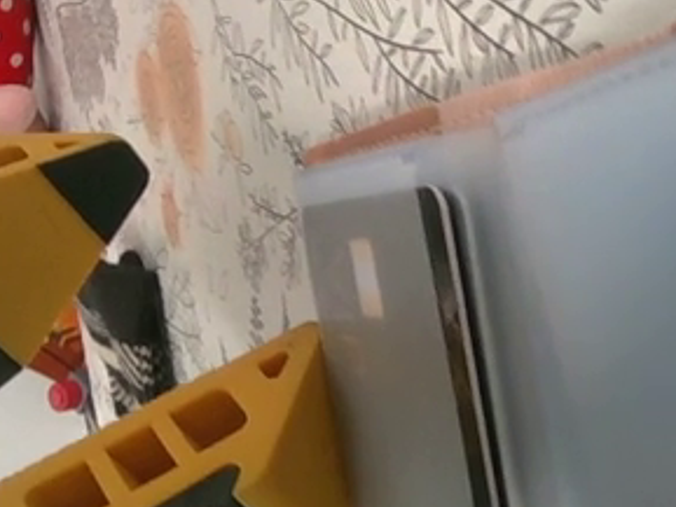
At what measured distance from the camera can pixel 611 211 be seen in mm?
82

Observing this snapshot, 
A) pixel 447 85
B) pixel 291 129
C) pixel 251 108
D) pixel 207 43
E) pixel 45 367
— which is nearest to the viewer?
pixel 447 85

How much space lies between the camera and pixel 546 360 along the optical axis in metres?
0.096

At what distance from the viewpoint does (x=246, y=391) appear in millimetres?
147

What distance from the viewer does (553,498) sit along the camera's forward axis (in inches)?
3.94

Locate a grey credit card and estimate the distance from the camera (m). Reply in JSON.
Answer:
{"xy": [391, 370], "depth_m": 0.127}

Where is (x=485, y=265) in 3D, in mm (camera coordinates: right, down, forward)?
(17, 1, 105)

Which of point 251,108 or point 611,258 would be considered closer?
point 611,258

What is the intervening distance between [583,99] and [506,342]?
0.102 ft

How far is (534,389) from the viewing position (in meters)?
0.100

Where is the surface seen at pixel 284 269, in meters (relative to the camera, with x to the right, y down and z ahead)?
(-0.011, 0.004, 0.203)

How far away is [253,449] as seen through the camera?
137 millimetres

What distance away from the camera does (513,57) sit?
0.107m

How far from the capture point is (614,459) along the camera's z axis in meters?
0.089

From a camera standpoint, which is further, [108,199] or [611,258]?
[108,199]

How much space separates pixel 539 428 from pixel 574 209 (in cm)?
2.7

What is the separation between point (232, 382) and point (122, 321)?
20.3cm
